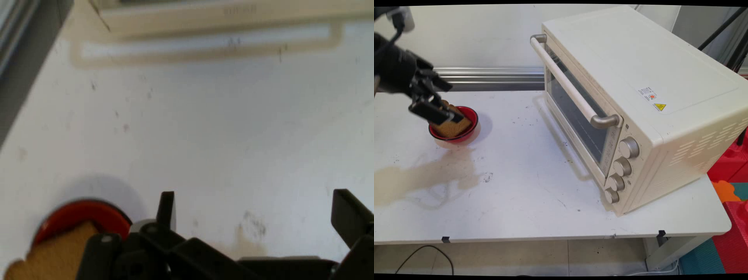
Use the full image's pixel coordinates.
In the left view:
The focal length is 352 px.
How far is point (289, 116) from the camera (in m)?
0.50
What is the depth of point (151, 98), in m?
0.54
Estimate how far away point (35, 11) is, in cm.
65.3
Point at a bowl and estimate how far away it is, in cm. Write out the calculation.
Position in the image: (82, 212)
Opposite edges: (40, 224), (126, 215)
Span in pixels = √((126 - 40)² + (224 - 215)²) = 86 px
Actual span ≈ 11.8 cm
Depth = focal length · actual span / span in pixels = 352 · 11.8 / 86 = 48.3 cm
